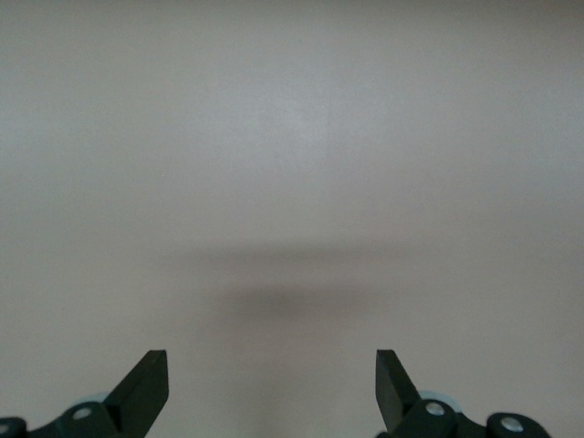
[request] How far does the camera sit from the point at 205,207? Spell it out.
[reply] five hundred eighty-four millimetres
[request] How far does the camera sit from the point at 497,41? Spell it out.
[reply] five hundred forty-three millimetres
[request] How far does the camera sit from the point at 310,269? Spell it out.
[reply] five hundred ninety-six millimetres
